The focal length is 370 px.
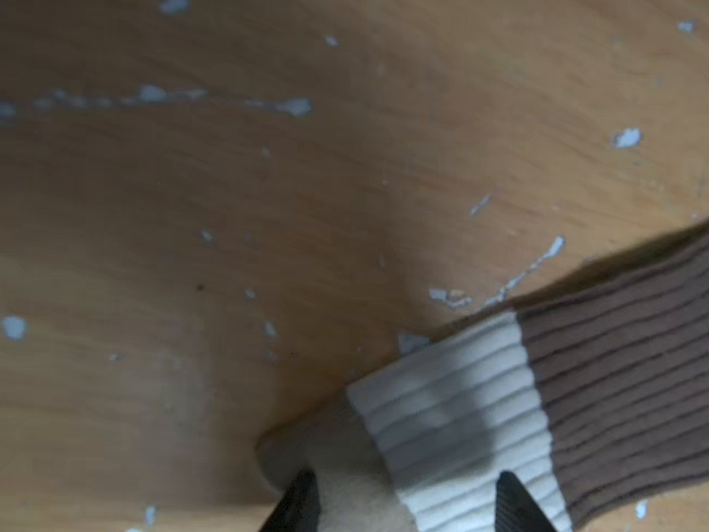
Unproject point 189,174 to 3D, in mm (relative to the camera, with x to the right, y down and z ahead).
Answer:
(-31, -16, 75)

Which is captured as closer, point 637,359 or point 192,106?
point 192,106

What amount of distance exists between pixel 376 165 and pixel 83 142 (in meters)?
0.054

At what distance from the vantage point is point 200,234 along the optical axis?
7.8 cm

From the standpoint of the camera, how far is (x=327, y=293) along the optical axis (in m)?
0.084

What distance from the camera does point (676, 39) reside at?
7.6 cm

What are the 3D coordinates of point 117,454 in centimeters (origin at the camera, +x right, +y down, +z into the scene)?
(-5.3, 4.0, 8.9)

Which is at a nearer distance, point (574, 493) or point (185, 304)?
point (185, 304)

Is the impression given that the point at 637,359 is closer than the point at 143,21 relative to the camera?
No

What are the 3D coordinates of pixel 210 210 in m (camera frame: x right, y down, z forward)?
(-0.028, -0.010, 0.077)

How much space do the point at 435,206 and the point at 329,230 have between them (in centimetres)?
2.4

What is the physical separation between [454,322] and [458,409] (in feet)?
0.072

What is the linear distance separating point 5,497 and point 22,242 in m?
0.056

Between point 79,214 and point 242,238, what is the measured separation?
0.095ft

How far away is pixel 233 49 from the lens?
7.1 cm

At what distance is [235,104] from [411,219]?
0.040 meters

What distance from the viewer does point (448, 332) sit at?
0.089m

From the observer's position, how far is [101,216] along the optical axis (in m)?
0.076

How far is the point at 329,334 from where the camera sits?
0.282 feet

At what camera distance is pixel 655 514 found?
115mm

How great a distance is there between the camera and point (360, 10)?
2.79 inches
